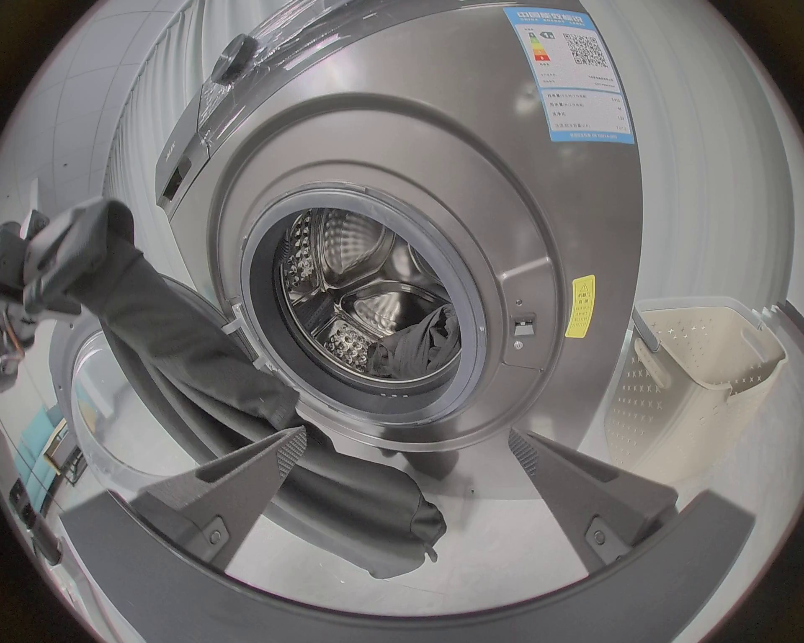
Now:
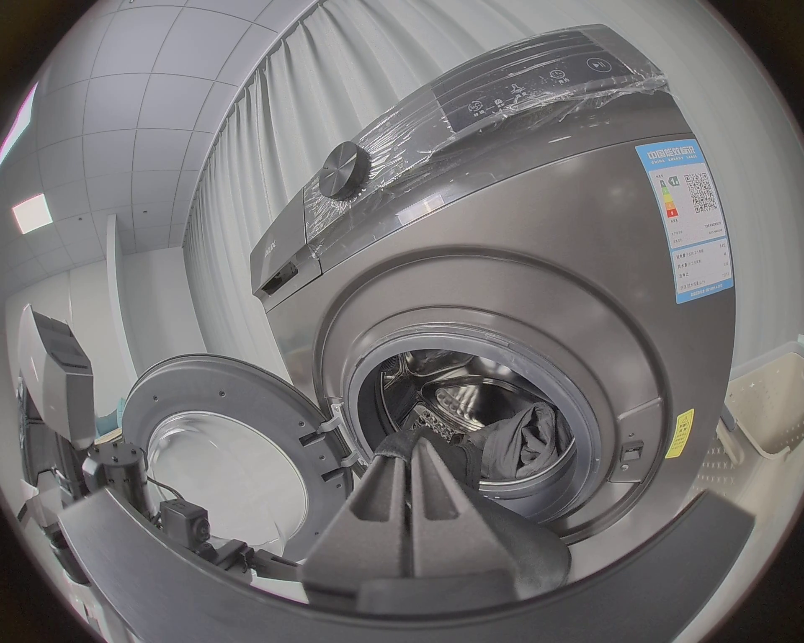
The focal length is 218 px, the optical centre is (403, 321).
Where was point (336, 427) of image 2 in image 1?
[238, 329]
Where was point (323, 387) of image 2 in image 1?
[223, 287]
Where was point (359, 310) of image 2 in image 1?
[242, 188]
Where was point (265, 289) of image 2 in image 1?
[166, 194]
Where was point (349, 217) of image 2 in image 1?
[232, 97]
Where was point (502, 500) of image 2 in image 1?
[408, 396]
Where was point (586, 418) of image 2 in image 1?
[461, 275]
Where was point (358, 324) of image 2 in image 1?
[242, 204]
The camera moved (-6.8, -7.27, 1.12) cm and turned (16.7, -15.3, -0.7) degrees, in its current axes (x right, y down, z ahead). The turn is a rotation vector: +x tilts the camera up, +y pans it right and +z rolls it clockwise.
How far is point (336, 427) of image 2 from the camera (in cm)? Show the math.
Match in image 1: (238, 329)
Lens distortion: too large to triangulate
Estimated depth ≈ 34.0 cm
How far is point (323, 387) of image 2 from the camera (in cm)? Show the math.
Match in image 1: (223, 287)
Lens distortion: too large to triangulate
Estimated depth ≈ 34.2 cm
